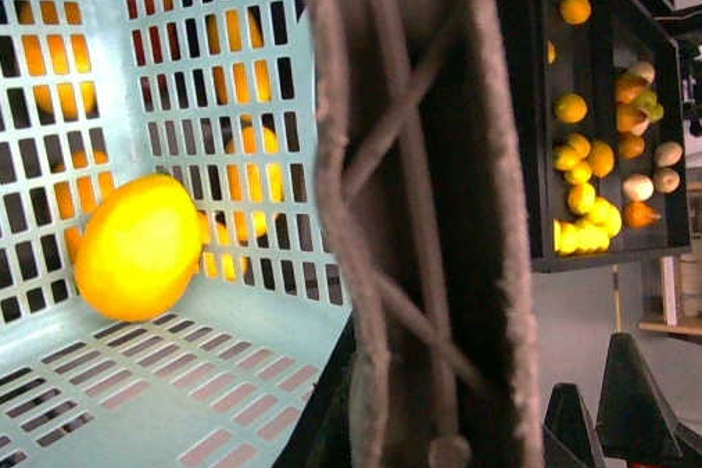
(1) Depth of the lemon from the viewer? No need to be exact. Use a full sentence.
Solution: The range from the camera to the lemon is 0.29 metres.
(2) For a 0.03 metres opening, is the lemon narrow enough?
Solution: Nope
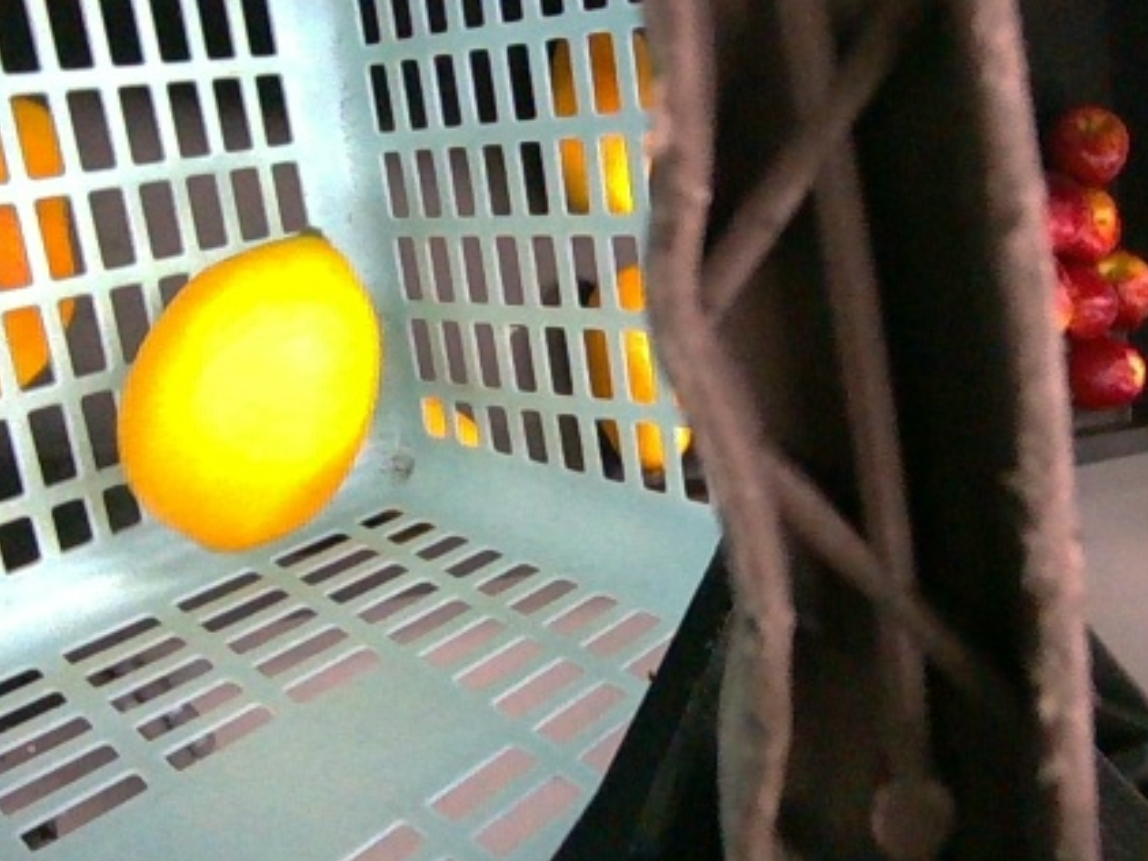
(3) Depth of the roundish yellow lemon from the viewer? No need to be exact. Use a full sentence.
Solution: The range from the camera to the roundish yellow lemon is 0.28 metres.
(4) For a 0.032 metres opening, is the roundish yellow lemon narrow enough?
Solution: Nope
